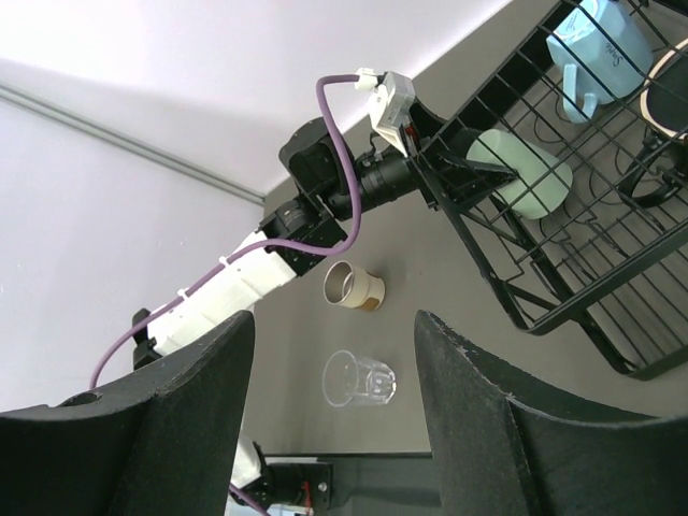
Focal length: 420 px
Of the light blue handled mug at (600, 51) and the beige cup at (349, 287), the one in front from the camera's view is the light blue handled mug.
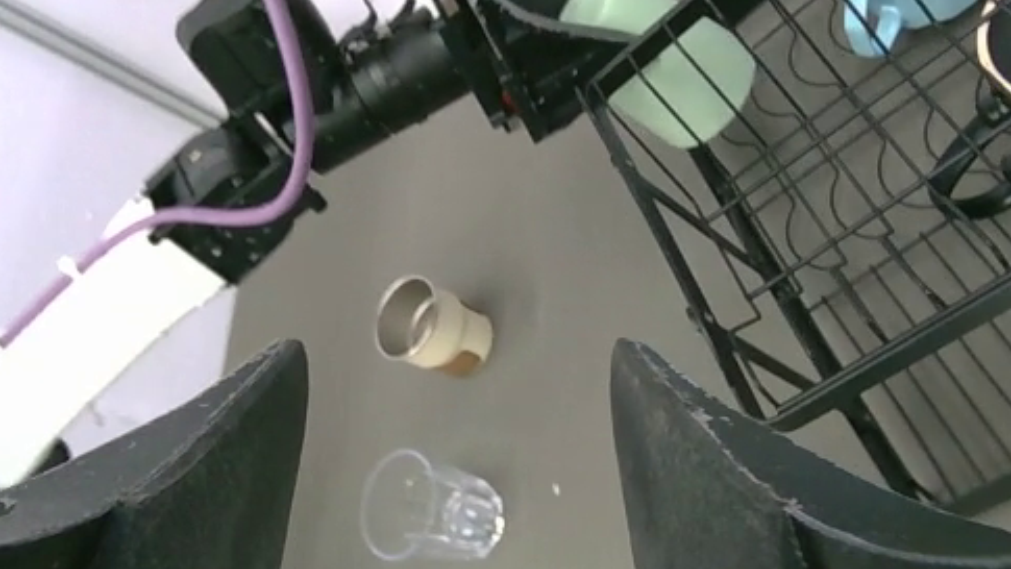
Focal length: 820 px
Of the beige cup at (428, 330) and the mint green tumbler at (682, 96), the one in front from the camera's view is the mint green tumbler.
